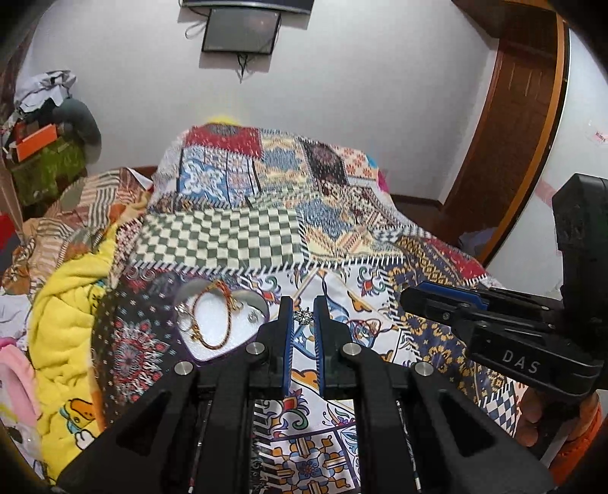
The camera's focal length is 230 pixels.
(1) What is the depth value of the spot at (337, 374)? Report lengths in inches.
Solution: approximately 3 in
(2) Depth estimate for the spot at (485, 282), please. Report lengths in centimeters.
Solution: approximately 31 cm
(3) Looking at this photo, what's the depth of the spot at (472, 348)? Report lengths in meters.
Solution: approximately 0.08 m
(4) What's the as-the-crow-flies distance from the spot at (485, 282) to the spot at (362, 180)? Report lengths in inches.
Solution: approximately 22 in
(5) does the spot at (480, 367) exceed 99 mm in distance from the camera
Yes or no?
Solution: yes
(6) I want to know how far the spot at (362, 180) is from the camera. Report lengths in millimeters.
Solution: approximately 776 mm
